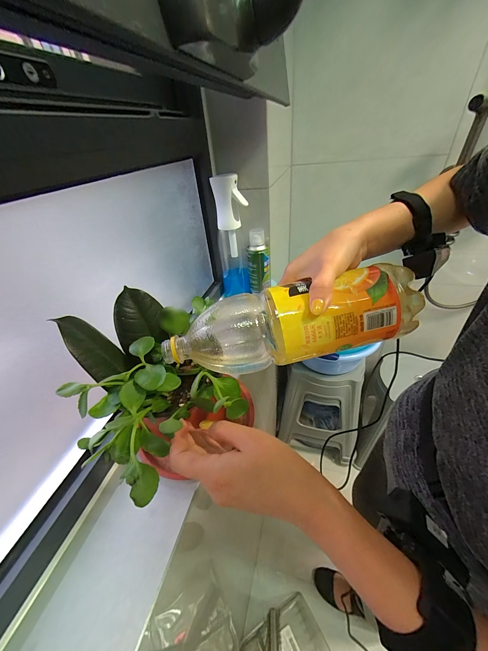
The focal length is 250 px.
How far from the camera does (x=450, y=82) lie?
24.35 inches

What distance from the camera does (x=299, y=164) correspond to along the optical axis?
0.791 meters

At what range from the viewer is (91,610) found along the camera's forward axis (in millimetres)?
233

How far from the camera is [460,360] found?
274 mm

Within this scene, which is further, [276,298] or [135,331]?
[135,331]

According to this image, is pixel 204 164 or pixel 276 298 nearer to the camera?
pixel 276 298

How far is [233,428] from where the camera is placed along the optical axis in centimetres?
22.4

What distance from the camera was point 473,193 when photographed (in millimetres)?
279

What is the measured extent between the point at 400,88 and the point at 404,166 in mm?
184

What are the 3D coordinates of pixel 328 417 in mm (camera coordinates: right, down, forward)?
(370, 399, 1083)

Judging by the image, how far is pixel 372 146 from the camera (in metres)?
0.736

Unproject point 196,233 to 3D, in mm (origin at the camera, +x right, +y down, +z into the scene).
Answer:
(-102, -195, 531)

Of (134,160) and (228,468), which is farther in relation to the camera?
(134,160)

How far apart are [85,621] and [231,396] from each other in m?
0.240

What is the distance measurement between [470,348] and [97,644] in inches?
17.63

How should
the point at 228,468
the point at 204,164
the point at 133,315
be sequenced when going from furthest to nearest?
the point at 204,164 > the point at 133,315 > the point at 228,468

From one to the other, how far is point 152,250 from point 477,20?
0.892 meters

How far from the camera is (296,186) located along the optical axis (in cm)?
83.2

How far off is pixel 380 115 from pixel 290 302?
0.791 m

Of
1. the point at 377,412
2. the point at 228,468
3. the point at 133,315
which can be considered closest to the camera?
the point at 228,468

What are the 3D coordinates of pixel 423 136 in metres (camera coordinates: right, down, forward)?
(0.492, -0.517, 0.681)

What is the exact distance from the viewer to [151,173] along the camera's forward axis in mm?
368

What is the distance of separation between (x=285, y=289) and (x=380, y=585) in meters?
0.235
